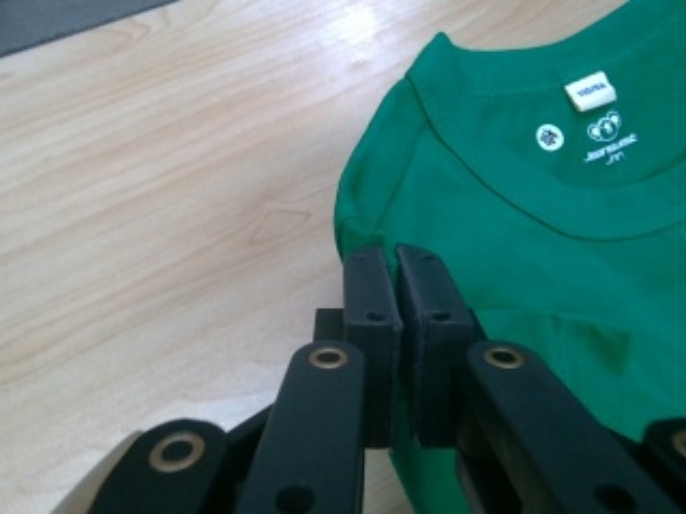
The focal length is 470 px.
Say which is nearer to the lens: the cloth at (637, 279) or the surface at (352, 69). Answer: the cloth at (637, 279)
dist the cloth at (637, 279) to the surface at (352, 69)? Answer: approximately 7.4 inches
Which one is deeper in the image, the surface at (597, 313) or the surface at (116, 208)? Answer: the surface at (116, 208)
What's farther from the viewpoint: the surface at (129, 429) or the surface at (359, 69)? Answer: the surface at (359, 69)
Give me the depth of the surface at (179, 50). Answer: approximately 10.9 inches
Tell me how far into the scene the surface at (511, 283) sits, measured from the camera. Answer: approximately 6.4 inches
